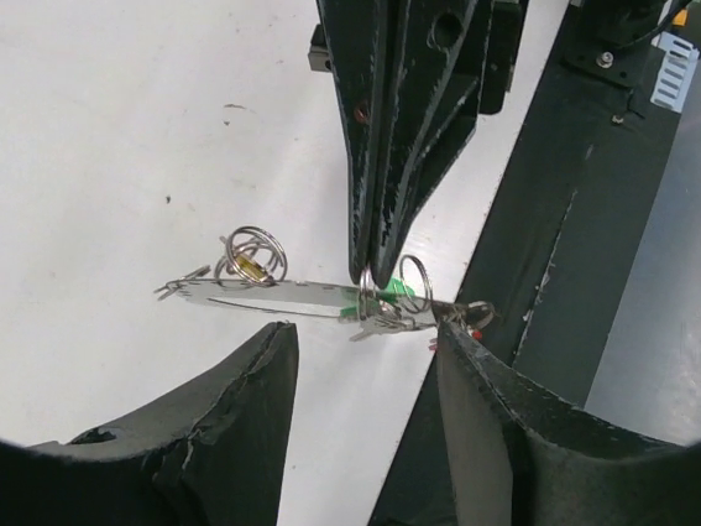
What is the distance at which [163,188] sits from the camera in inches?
17.64

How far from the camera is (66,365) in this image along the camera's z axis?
0.42 m

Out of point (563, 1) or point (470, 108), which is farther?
point (563, 1)

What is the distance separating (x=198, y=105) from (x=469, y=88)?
336 millimetres

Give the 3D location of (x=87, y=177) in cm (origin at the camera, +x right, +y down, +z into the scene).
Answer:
(-21.6, -7.0, 44.9)

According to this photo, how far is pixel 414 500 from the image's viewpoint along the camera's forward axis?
410mm

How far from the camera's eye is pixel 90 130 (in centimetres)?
45.6

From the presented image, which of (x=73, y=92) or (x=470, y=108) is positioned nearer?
(x=470, y=108)

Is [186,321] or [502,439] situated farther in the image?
[186,321]

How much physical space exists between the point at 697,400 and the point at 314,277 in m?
0.33

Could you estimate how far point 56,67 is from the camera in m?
0.47

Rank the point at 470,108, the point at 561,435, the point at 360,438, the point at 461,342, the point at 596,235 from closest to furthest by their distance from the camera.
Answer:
the point at 561,435
the point at 461,342
the point at 470,108
the point at 360,438
the point at 596,235

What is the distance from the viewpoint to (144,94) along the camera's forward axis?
462mm

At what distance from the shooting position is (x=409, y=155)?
16.3 cm

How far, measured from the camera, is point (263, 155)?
1.491 ft

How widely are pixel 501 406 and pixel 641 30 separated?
1.685 ft

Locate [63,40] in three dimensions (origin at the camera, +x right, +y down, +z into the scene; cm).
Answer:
(-24.7, -19.2, 47.0)

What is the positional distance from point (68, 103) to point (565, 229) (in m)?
0.43

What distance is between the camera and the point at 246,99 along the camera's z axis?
1.517ft

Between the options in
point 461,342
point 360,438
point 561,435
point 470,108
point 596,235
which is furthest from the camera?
point 596,235

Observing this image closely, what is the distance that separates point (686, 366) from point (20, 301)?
543mm

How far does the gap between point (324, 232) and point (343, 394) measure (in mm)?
131

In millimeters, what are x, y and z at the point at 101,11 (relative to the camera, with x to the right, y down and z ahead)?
(-216, -219, 474)
